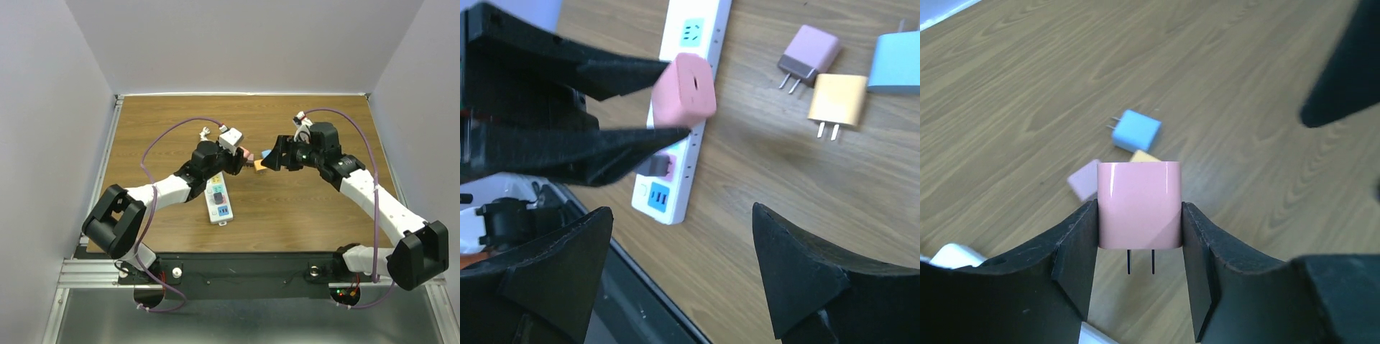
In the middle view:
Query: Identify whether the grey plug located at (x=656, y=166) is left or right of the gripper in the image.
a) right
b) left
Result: b)
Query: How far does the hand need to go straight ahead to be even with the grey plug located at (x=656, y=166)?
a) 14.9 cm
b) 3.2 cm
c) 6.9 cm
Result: a)
